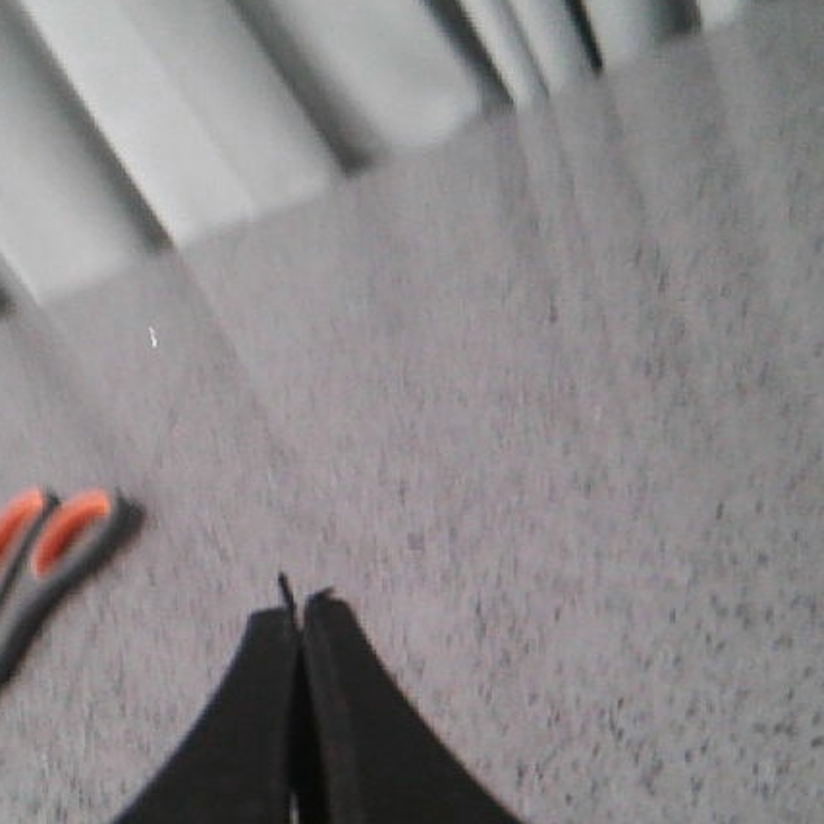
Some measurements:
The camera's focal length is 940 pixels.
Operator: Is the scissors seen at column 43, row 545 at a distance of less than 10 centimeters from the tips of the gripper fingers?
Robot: no
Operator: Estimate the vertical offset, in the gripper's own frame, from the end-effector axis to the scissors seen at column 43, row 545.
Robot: down: 11.4 centimeters
